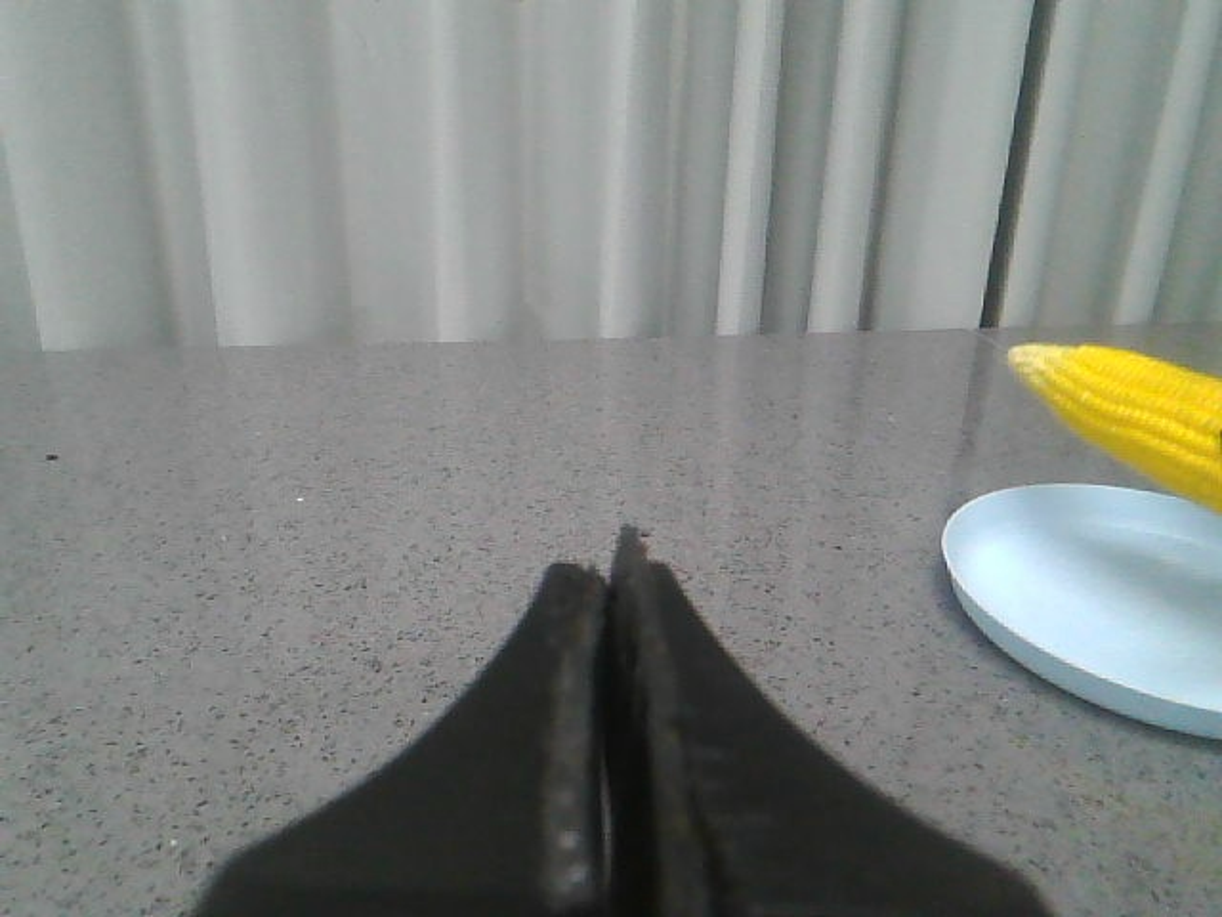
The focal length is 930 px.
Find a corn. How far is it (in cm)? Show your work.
Pixel: (1152, 411)
Endpoints: (1106, 452), (1147, 357)
Apparent span = √((1147 - 1106)² + (452 - 357)²) = 103 px
Actual span ≈ 4.7 cm
Depth = focal length × actual span / apparent span = 930 × 4.7 / 103 = 42.4 cm
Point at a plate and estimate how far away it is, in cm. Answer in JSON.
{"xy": [1093, 581], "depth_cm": 44.2}
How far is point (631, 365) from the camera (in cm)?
73.6
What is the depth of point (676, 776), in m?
0.074
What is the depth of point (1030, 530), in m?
0.478
